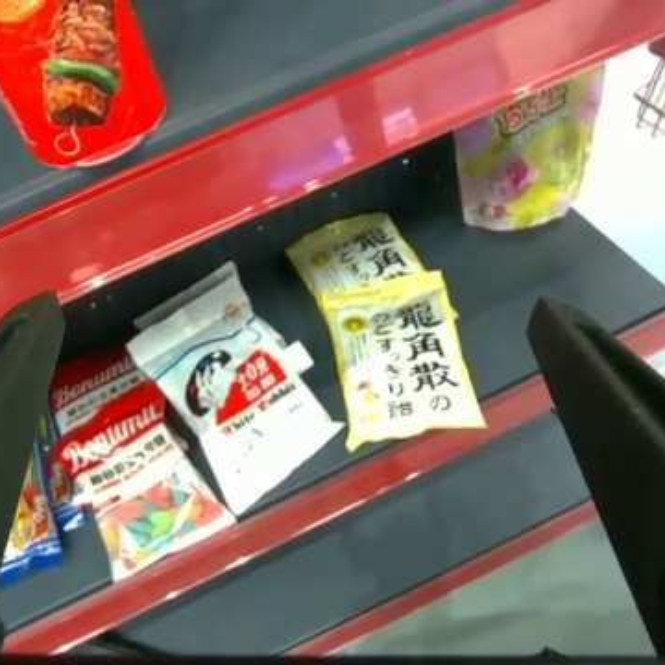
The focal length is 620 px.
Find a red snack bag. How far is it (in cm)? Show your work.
Pixel: (126, 462)
Edge pixels: (98, 413), (175, 552)
Size in the image = sqrt((175 - 98)^2 + (552 - 413)^2) = 159 px
Actual size: about 16.3 cm
Distance from the camera = focal length * actual size / size in the image = 620 * 16.3 / 159 = 63.6 cm
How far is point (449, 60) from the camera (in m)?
0.271
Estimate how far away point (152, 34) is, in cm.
31.5
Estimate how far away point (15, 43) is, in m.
0.219
